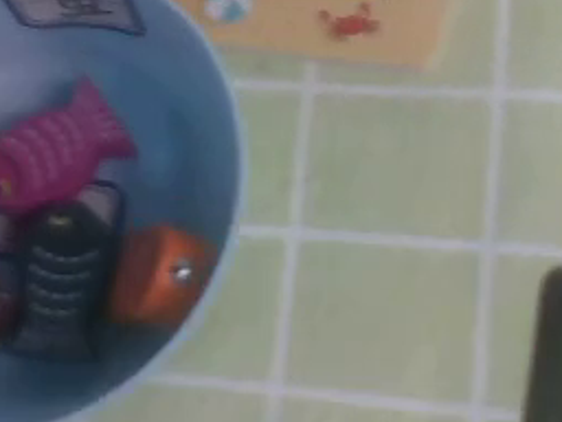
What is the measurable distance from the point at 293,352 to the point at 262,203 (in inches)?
1.56

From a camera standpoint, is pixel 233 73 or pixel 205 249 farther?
pixel 233 73

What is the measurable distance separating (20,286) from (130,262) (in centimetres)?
3.6

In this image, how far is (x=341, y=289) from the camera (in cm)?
34.0

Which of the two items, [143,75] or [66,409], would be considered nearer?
[66,409]

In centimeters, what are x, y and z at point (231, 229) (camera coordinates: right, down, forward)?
(-1.1, 0.4, 29.6)

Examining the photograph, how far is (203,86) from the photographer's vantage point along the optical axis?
32.3cm

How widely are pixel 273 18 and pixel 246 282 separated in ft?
0.241

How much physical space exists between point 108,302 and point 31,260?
0.076 feet

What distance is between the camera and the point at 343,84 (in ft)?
1.162

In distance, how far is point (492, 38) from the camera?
35.2 centimetres

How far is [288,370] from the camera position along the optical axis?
0.336 metres

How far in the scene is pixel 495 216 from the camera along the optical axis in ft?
1.114

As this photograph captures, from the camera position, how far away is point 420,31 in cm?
35.5

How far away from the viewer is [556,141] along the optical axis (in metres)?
0.343

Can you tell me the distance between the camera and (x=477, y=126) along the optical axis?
1.137ft

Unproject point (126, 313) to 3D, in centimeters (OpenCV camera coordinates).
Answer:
(-3.6, 2.4, 31.2)

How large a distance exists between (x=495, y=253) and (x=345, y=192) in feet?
0.129

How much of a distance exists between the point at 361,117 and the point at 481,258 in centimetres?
4.7

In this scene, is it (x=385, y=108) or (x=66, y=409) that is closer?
(x=66, y=409)

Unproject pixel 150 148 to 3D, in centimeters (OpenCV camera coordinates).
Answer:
(-3.4, -1.6, 35.1)
